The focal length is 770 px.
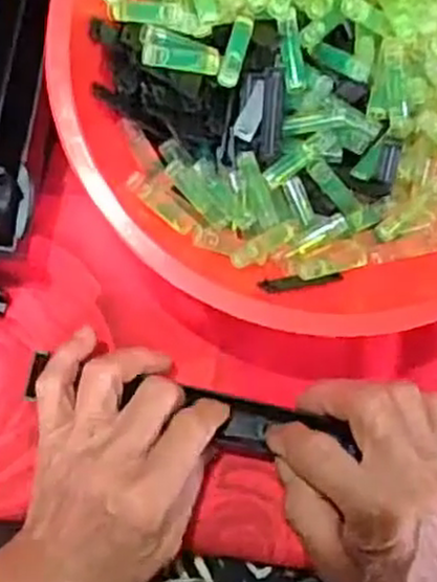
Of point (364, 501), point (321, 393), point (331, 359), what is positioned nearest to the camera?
point (364, 501)

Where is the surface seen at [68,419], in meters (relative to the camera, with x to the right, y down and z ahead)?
(-0.068, 0.058, 0.343)

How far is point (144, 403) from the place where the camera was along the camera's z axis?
13.38 inches

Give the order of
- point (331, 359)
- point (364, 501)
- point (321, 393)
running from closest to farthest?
point (364, 501), point (321, 393), point (331, 359)

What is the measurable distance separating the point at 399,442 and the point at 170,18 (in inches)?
8.78

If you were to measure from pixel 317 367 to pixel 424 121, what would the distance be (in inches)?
5.25

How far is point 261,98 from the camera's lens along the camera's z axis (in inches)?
15.19

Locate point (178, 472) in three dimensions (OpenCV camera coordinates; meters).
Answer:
(-0.017, 0.078, 0.327)

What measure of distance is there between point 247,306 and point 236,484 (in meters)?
0.10

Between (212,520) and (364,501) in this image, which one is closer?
(364,501)

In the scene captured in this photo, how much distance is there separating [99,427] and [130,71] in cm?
16.8

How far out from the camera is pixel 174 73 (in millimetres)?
375

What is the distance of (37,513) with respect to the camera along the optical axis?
340mm

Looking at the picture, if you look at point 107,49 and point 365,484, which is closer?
point 365,484

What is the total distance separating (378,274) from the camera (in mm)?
376

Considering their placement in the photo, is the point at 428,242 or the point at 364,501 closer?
the point at 364,501

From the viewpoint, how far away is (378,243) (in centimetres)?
38.7

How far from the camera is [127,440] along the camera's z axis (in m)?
0.33

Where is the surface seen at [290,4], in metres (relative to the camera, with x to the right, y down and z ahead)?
(0.035, -0.139, 0.378)

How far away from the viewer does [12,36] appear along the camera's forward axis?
35.1 centimetres

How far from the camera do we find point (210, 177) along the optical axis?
381 mm

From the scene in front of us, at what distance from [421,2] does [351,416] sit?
199 millimetres

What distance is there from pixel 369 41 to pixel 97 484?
250mm
